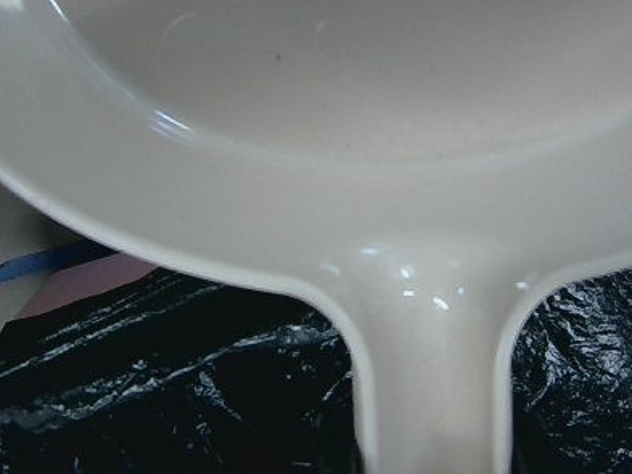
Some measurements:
At what distance from the camera does the point at (475, 312) appear? In mm, please. Just the number. 149
Please tell me the depth of the point at (373, 8) as seen from the camera. In mm, please. Just the number. 187
What's the extra depth of the point at (325, 339) beyond the point at (463, 225)? In mm, please. Just the number. 95
How far is the point at (283, 113) from where the picture was taken? In mm, please. Just the number. 194
